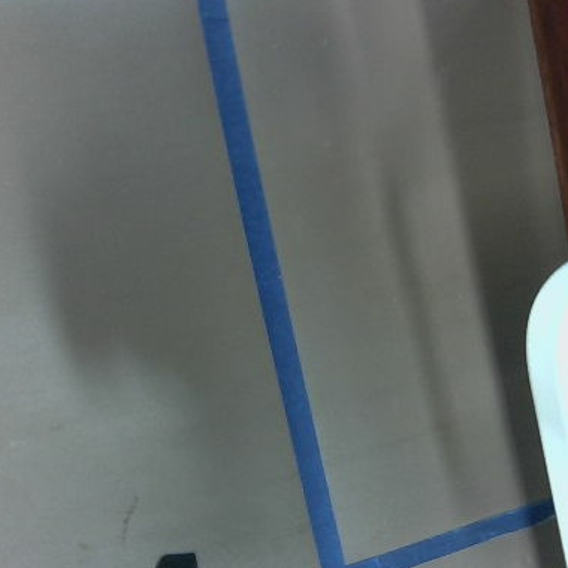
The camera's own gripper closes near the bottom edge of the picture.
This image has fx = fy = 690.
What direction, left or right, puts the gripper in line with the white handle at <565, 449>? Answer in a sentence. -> Relative to the gripper, the white handle at <565, 449> is on the right.
